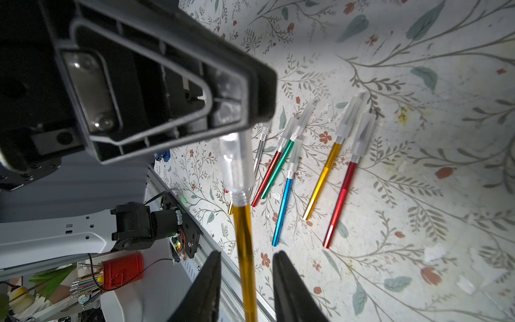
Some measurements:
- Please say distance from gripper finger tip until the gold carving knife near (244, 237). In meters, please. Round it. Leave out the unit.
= 0.02
